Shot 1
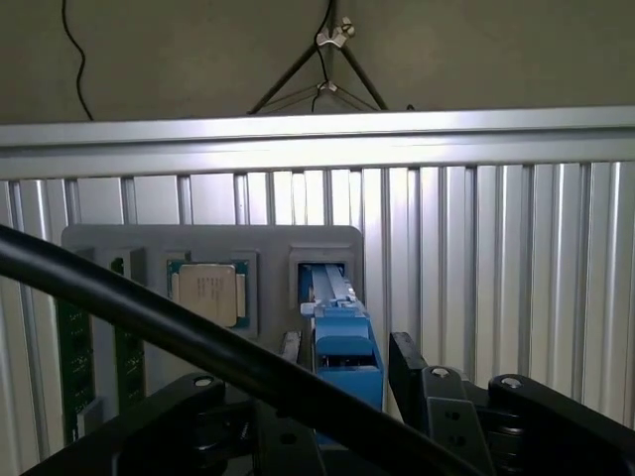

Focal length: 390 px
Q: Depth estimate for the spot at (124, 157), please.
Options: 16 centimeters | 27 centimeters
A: 27 centimeters
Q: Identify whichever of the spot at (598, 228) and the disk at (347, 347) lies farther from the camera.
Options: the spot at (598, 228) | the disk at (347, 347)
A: the spot at (598, 228)
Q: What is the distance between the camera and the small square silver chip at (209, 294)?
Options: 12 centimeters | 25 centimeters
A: 25 centimeters
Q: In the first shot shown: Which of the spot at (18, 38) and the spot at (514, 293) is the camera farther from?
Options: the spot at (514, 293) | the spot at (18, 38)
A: the spot at (18, 38)
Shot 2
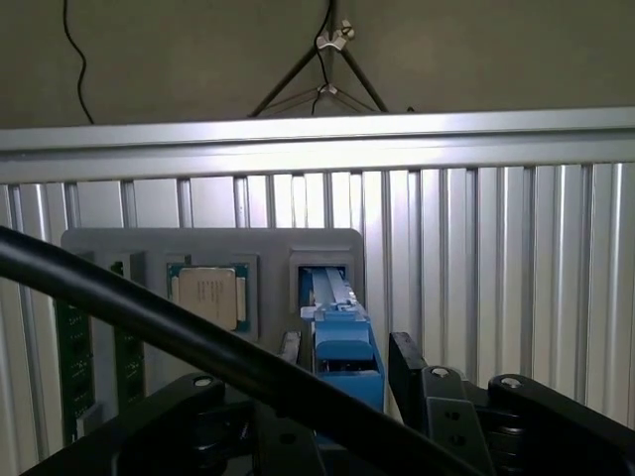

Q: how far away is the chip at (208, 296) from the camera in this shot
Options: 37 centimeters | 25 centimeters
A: 25 centimeters
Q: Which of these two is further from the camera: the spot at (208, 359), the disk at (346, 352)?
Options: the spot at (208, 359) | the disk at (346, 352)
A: the disk at (346, 352)
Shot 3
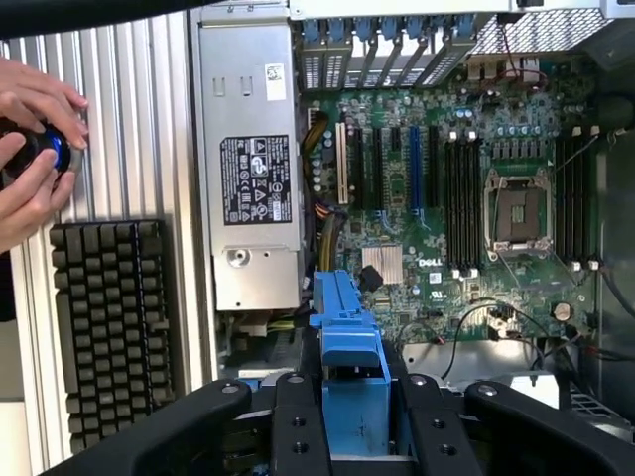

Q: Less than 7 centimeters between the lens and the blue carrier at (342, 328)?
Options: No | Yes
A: No
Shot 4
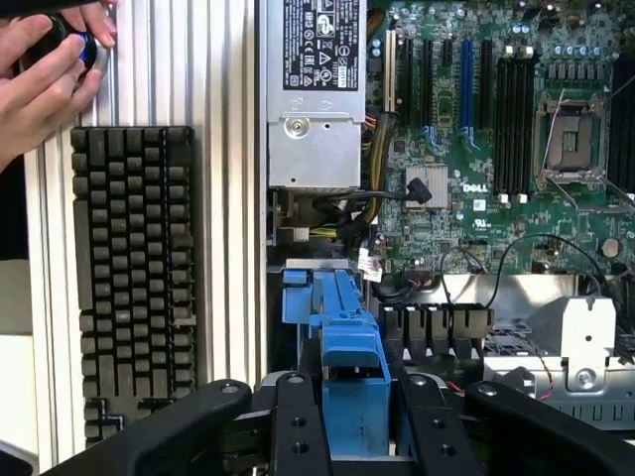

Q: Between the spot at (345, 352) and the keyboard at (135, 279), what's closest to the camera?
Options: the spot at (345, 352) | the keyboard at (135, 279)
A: the spot at (345, 352)
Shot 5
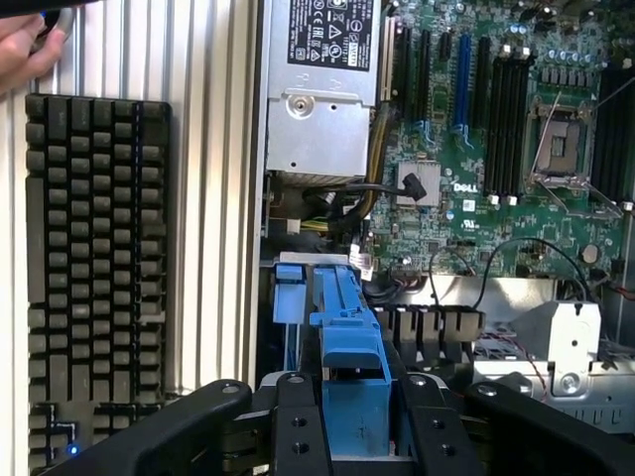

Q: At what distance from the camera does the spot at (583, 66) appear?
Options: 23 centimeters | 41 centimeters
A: 41 centimeters
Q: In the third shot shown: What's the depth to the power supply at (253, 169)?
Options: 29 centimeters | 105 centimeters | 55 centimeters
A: 29 centimeters
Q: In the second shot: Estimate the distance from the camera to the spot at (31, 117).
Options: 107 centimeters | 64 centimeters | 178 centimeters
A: 107 centimeters
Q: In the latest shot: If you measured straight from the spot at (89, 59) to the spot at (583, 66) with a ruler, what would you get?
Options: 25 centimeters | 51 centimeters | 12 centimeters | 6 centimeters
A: 51 centimeters
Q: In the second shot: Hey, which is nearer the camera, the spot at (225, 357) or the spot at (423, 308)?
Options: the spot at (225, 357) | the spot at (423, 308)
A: the spot at (225, 357)
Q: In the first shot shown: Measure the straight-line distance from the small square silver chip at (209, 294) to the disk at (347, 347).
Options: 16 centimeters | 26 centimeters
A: 16 centimeters
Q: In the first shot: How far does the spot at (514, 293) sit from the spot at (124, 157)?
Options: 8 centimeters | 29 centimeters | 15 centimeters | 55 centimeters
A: 29 centimeters
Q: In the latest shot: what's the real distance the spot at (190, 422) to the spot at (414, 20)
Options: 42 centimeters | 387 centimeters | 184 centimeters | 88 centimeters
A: 42 centimeters
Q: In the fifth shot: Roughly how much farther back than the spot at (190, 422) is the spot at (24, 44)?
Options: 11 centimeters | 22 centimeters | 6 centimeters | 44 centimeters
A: 22 centimeters
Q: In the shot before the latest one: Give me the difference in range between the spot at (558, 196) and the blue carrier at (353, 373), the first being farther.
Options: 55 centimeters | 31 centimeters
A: 31 centimeters
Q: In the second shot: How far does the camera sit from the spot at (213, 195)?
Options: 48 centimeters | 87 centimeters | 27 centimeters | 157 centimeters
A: 27 centimeters
